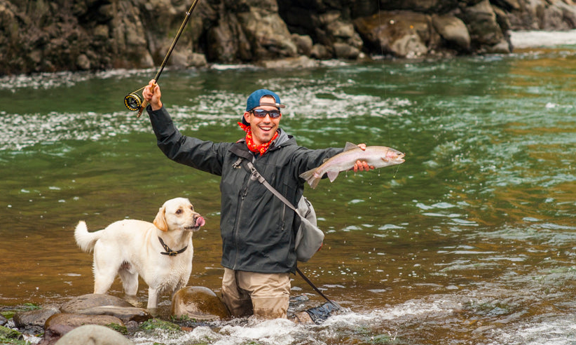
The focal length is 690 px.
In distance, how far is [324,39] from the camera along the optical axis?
35710 millimetres

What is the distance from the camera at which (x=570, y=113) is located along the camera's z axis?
1990cm

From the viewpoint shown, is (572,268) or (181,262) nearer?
(181,262)

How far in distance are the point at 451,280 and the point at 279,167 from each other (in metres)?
3.34

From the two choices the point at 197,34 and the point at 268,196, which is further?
the point at 197,34

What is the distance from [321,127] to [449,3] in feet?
71.9

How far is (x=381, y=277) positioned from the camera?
8.79 metres

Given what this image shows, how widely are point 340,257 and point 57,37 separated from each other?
73.2 ft

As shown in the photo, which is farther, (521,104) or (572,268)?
(521,104)

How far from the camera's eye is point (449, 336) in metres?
6.76

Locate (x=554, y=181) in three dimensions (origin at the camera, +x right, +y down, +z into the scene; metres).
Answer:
(5.12, 0.17, 13.34)

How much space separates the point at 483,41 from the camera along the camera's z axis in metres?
37.7

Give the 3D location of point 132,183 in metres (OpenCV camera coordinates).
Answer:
(-2.98, 0.21, 13.23)

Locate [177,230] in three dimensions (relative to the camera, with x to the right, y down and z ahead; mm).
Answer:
(-1102, 577, 6913)

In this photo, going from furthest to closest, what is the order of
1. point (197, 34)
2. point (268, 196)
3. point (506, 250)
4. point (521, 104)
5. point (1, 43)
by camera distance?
point (197, 34)
point (1, 43)
point (521, 104)
point (506, 250)
point (268, 196)

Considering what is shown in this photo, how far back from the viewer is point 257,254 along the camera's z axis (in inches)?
250

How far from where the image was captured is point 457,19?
122 ft

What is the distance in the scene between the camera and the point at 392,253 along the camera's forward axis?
9.70m

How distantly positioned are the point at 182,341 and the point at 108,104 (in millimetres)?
16552

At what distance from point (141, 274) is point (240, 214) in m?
1.56

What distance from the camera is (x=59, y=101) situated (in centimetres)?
2217

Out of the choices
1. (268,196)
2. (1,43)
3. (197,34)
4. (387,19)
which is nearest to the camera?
(268,196)

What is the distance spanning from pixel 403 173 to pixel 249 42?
768 inches
